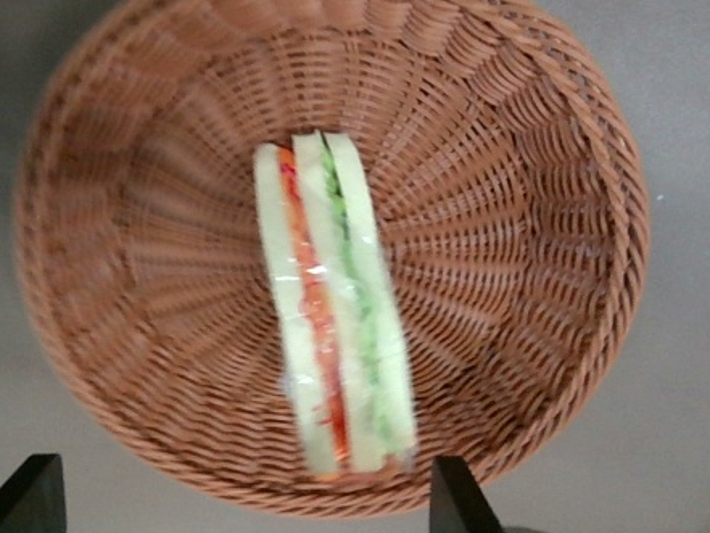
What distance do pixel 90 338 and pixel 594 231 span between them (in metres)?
0.256

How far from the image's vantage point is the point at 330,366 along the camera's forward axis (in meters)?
0.255

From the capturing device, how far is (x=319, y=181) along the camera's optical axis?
27.9 cm

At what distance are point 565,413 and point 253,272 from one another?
174mm

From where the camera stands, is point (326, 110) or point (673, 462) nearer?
point (326, 110)

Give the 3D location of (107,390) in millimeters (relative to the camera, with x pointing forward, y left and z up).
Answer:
(325, 133, -67)

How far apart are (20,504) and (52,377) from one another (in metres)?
0.286

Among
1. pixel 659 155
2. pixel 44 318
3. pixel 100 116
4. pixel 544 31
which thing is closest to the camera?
pixel 544 31

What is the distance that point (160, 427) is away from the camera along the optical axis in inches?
13.33

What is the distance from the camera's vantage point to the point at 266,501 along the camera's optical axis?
344mm

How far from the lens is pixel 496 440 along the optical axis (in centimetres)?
33.6

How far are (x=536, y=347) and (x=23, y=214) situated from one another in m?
0.264

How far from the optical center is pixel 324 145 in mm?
288

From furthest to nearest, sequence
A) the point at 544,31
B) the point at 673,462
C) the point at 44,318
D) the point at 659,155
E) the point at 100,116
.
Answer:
the point at 673,462
the point at 659,155
the point at 44,318
the point at 100,116
the point at 544,31

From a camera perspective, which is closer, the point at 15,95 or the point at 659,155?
the point at 15,95

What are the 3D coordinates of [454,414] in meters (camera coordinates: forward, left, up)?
(0.359, -0.056, -0.084)

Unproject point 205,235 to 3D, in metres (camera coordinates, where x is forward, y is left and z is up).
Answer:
(0.325, 0.079, 0.016)

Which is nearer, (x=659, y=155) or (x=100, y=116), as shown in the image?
(x=100, y=116)

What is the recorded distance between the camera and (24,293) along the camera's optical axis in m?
0.295

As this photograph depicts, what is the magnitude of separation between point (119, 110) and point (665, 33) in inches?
10.19

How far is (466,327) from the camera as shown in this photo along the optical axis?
0.348m

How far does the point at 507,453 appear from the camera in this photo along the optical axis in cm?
32.9

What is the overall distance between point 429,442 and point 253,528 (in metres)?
0.156
